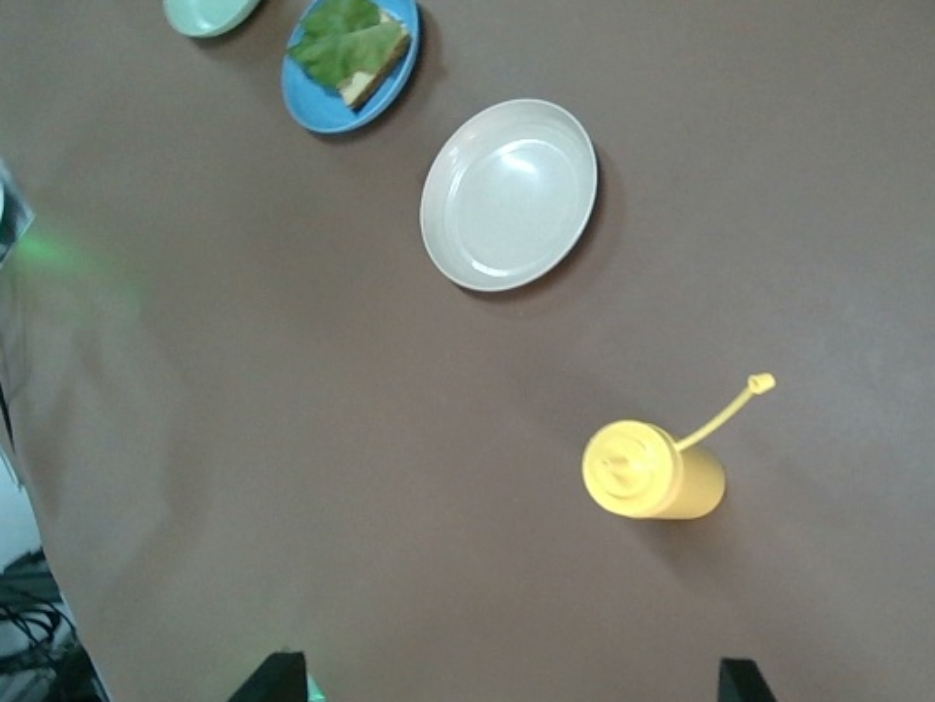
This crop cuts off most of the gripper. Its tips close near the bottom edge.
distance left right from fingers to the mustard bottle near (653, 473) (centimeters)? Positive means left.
-7.0
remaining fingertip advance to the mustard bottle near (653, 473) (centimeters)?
28.0
